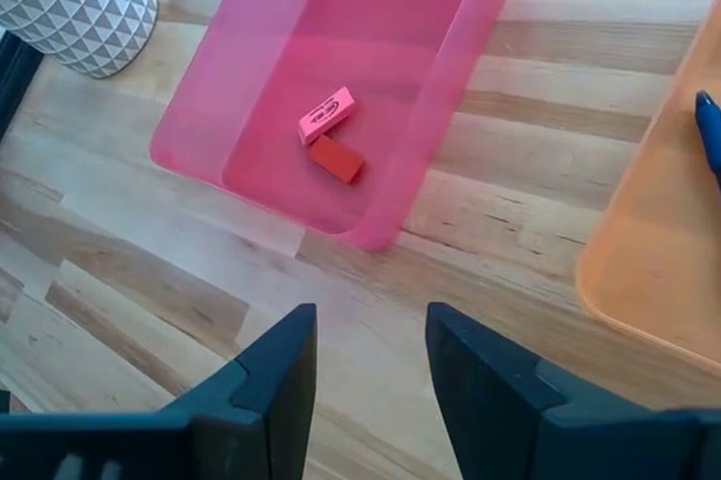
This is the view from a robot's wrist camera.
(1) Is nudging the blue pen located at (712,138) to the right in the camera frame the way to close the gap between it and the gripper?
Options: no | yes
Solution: no
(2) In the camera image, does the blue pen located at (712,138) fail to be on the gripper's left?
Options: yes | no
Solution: yes
